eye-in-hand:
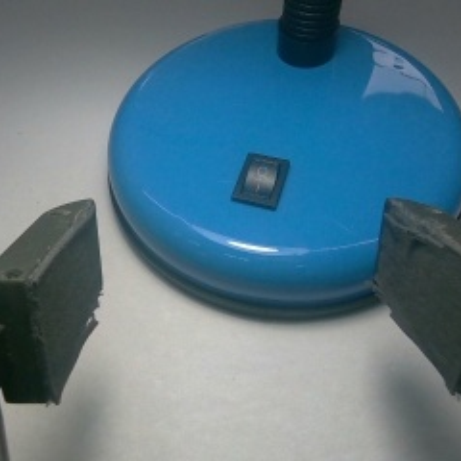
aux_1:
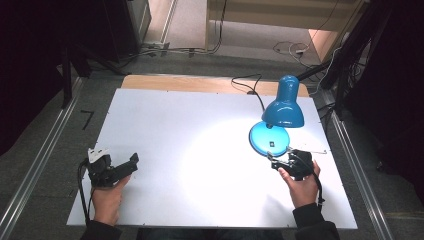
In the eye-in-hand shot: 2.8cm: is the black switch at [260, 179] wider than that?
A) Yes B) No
B
